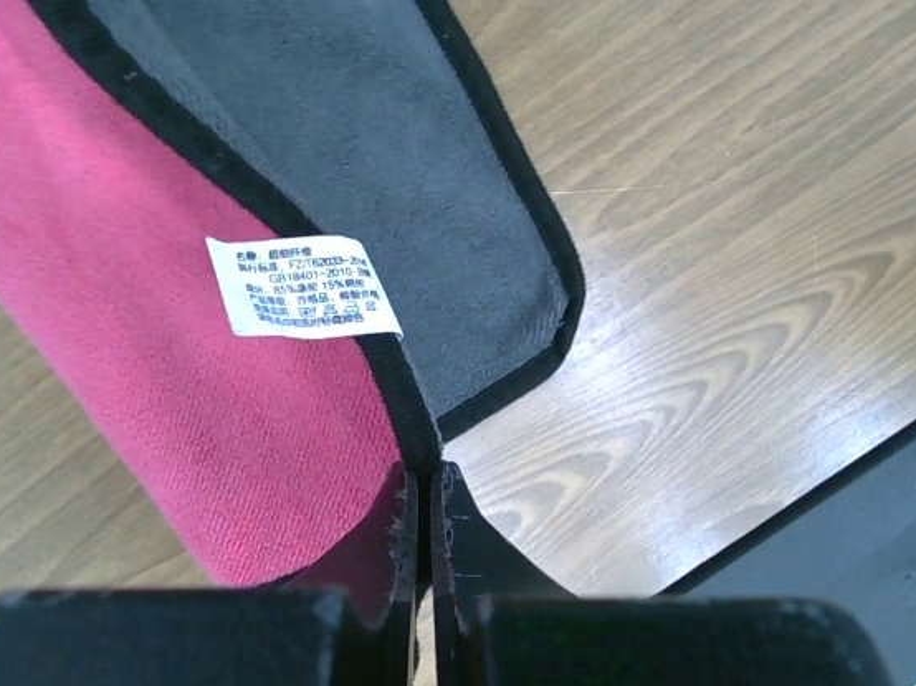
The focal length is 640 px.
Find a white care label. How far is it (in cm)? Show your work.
Location: (301, 288)
Edge pixels: (221, 289), (381, 286)
Size in the image = sqrt((381 - 221)**2 + (289 - 286)**2) = 160 px
Actual size ~ 3.5 cm
Distance from the camera = focal length * actual size / size in the image = 640 * 3.5 / 160 = 14.0 cm
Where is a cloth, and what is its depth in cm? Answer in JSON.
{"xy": [359, 106], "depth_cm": 20.3}
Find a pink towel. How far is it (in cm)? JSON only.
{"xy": [257, 438], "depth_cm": 19.1}
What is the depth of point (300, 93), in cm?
19.9
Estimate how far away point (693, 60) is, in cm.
22.0
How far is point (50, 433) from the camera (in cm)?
20.5
